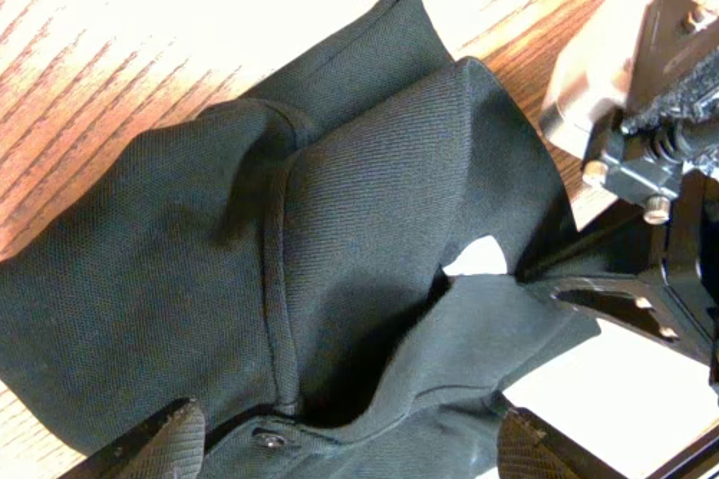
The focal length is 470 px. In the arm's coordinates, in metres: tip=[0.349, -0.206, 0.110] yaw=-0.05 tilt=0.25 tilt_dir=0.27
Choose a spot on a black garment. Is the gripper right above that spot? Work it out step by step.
Black garment: at (230, 284)
Spot straight below the gripper: (305, 288)
Offset right in the image: about -0.024 m
Offset up in the image: about -0.001 m
Image right, in the arm's axes = (cos(yaw), sin(yaw)) = (cos(-0.05), sin(-0.05)) = (0.999, -0.050)
Image up, in the arm's axes = (-sin(yaw), cos(yaw)) = (0.050, 0.999)
Move = offset right * image right + offset up * image up = -0.024 * (0.999, -0.050) + (-0.001) * (0.050, 0.999) = (-0.024, 0.000) m
Target = tip + move = (0.349, -0.206) + (-0.024, 0.000) = (0.325, -0.206) m
Distance to move = sqrt((-0.024)^2 + 0.000^2) = 0.024 m
Lined up (within 0.02 m)? 0.024 >= 0.02, so no
